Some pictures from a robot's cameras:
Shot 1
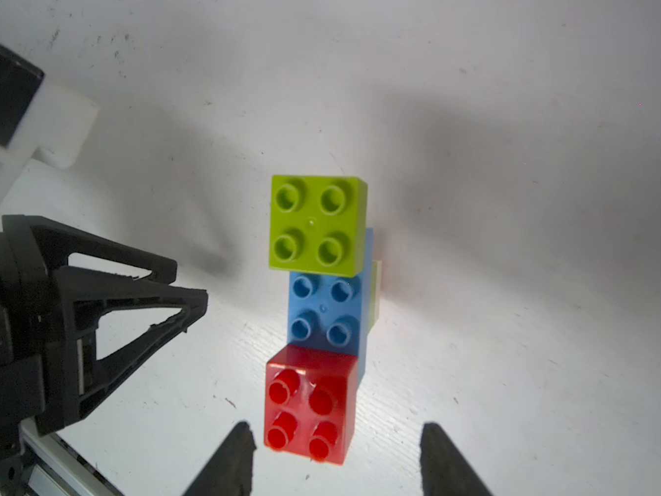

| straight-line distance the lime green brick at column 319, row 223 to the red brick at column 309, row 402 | 0.055 m |
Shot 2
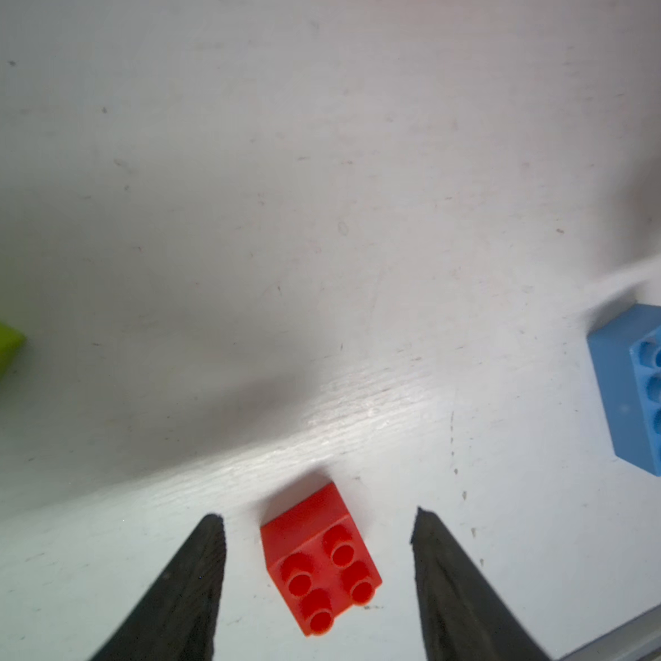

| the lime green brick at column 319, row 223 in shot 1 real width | 0.032 m |
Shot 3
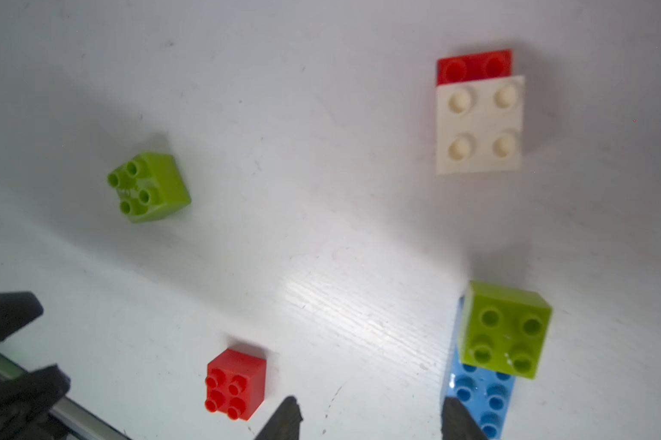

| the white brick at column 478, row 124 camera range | 0.109 m |
